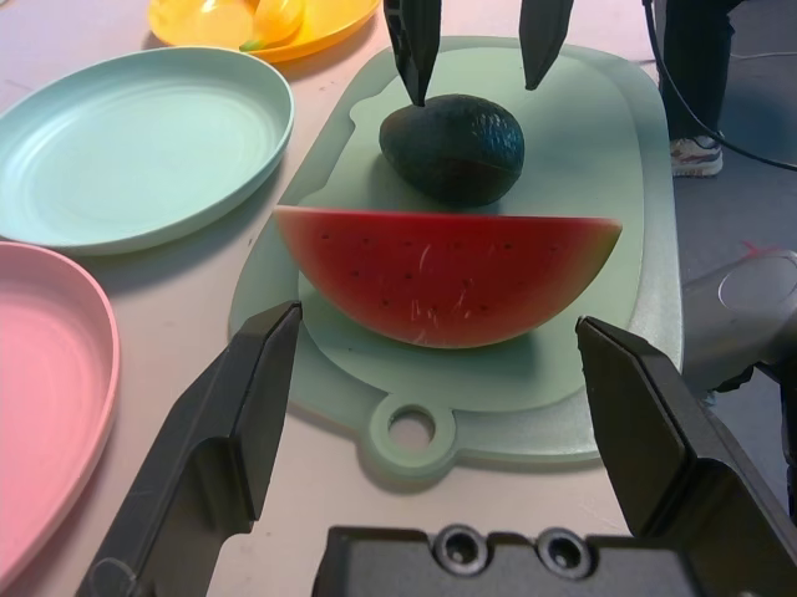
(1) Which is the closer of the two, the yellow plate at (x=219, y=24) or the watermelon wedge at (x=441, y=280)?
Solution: the watermelon wedge
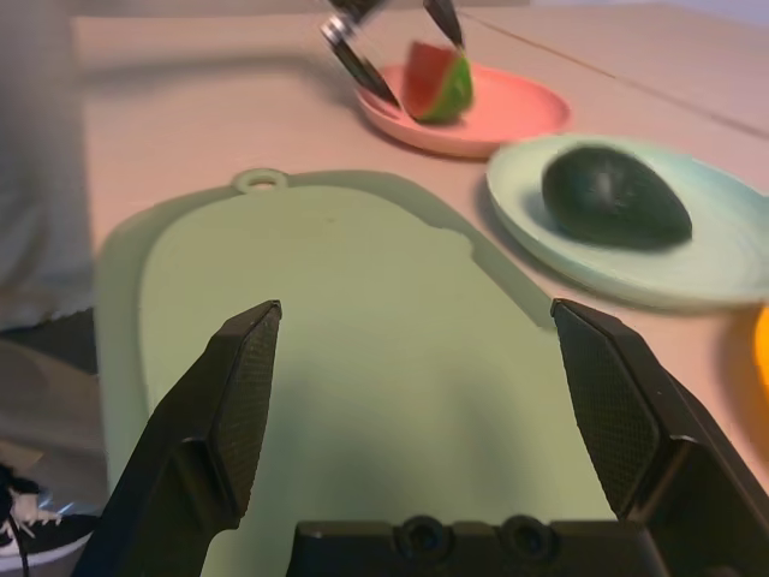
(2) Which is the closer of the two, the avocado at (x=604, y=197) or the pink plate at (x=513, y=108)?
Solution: the avocado
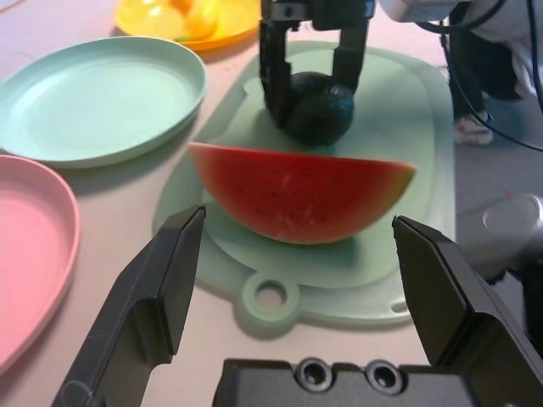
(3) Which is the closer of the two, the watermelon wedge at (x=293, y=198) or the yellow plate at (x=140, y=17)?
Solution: the watermelon wedge
